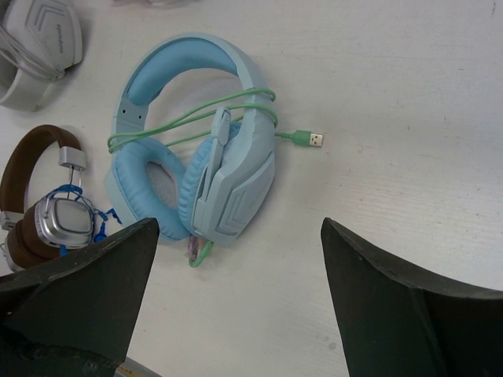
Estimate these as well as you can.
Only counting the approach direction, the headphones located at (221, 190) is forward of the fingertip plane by 81 mm.
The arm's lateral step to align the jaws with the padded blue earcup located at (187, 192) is 50 mm to the left.
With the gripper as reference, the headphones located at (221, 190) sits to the left.
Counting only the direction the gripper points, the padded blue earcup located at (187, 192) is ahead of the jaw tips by 87 mm.
